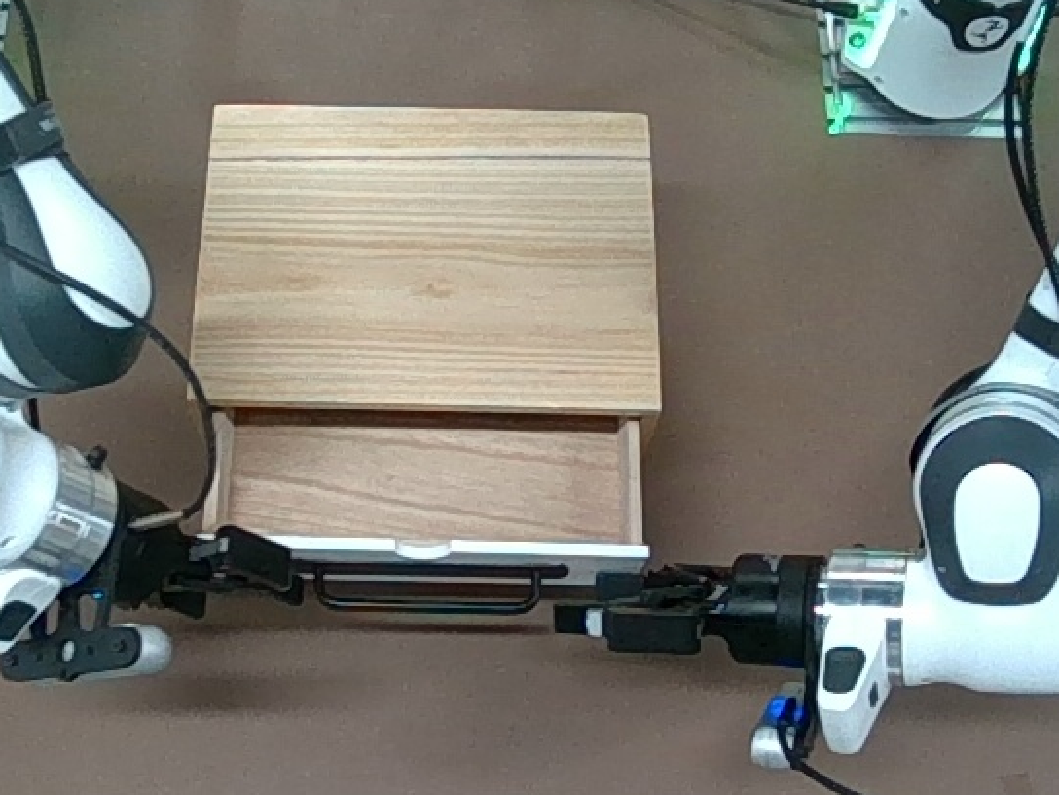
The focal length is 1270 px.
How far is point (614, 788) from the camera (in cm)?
104.9
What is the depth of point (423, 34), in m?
1.286
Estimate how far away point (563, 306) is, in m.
0.949
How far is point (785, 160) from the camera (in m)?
1.246
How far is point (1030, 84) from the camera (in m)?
1.267
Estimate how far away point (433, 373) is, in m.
0.934
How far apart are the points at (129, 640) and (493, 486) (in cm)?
35.8
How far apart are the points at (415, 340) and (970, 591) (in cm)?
41.9
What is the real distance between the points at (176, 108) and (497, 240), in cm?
47.0
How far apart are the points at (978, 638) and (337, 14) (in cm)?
89.9
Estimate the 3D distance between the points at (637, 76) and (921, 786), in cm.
73.5
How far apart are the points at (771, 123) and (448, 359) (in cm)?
54.1
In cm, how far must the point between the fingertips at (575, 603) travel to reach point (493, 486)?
13.8
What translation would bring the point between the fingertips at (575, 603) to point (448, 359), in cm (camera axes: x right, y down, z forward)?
-8.9, -17.8, 3.2
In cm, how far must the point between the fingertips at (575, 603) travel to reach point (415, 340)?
22.7
